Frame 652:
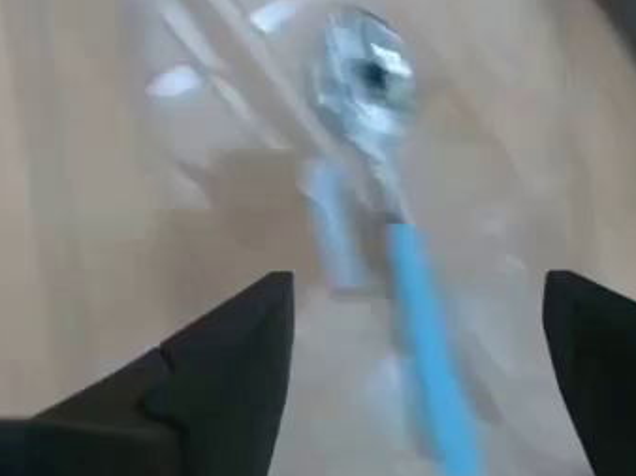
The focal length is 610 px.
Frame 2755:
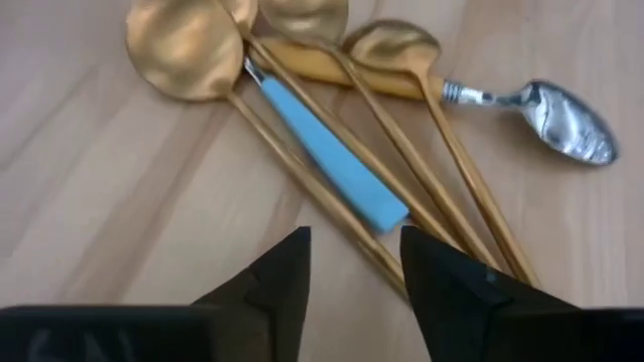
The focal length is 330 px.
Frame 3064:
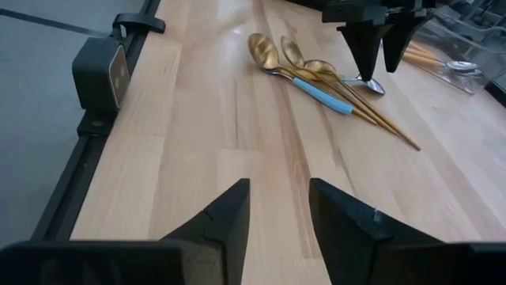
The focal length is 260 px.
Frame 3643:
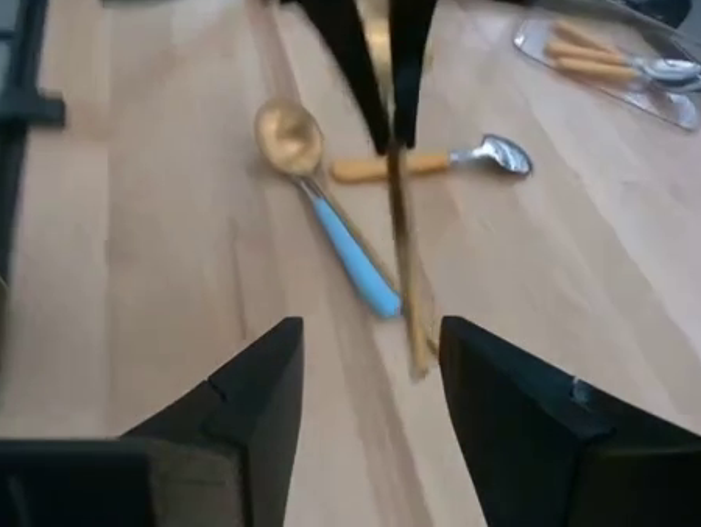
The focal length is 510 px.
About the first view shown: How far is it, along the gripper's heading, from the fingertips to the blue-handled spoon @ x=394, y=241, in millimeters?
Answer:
87
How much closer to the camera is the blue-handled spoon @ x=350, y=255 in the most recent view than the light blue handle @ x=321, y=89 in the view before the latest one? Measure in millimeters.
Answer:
46
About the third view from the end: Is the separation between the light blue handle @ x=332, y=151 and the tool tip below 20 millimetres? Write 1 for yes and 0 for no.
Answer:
0
